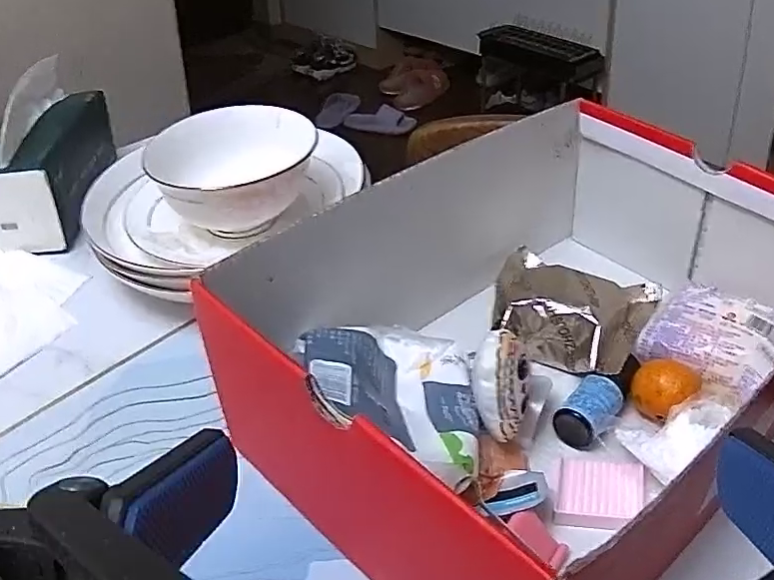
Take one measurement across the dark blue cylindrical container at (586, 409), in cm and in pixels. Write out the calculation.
True span ≈ 4.3 cm
Opposite edges: (564, 443), (615, 378)
Apparent span = √((615 - 564)² + (443 - 378)²) = 83 px
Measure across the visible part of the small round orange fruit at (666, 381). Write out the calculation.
True span ≈ 3.6 cm
Opposite edges: (633, 405), (689, 365)
Apparent span = √((689 - 633)² + (405 - 365)²) = 69 px
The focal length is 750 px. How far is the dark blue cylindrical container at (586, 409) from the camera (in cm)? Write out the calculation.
Distance = focal length × true span / apparent span = 750 × 4.3 / 83 = 38.9 cm
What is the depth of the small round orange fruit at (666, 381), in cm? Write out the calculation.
Distance = focal length × true span / apparent span = 750 × 3.6 / 69 = 39.1 cm
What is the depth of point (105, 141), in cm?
59.0
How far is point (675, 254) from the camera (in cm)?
47.2
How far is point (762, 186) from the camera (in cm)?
40.7
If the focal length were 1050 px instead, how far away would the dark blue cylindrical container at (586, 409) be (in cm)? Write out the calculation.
Distance = focal length × true span / apparent span = 1050 × 4.3 / 83 = 54.4 cm
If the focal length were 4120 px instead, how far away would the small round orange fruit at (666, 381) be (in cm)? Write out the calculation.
Distance = focal length × true span / apparent span = 4120 × 3.6 / 69 = 215.0 cm
